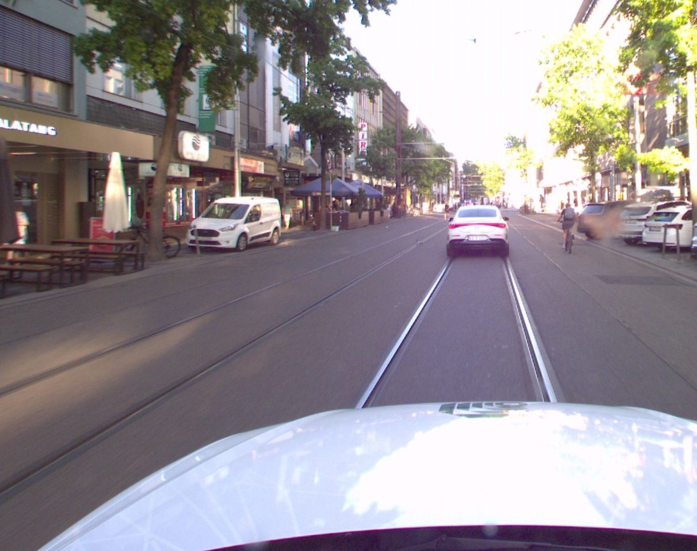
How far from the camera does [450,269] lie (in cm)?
1229

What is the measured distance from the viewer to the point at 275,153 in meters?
33.5

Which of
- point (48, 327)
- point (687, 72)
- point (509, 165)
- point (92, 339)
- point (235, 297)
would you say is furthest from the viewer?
point (509, 165)

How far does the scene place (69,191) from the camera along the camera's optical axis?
19.7 metres

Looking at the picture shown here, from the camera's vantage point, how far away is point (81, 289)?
1250 cm

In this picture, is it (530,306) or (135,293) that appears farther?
(135,293)

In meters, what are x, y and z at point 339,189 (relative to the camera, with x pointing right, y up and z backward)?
(-0.31, 5.46, -34.94)

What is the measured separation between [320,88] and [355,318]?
86.0 feet

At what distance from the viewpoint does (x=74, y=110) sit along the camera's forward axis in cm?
1942

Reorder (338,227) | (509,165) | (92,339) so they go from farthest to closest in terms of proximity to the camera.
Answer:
(509,165)
(338,227)
(92,339)

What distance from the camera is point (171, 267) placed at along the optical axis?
609 inches

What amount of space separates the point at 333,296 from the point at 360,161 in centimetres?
3945

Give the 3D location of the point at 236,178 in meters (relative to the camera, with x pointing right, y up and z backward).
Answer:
(-4.94, 4.60, -26.88)

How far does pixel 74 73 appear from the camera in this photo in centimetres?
1926

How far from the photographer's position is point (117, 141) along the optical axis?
58.0 ft

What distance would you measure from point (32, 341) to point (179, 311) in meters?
1.83

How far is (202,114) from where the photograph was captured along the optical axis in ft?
87.2

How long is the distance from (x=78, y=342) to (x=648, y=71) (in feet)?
44.6

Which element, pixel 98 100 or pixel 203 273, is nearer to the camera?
pixel 203 273

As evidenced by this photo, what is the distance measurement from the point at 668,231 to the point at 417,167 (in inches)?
1824

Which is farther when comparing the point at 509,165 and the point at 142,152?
the point at 509,165

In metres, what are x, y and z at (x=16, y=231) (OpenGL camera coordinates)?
(-5.85, 0.92, -11.62)

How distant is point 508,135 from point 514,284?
6574 centimetres
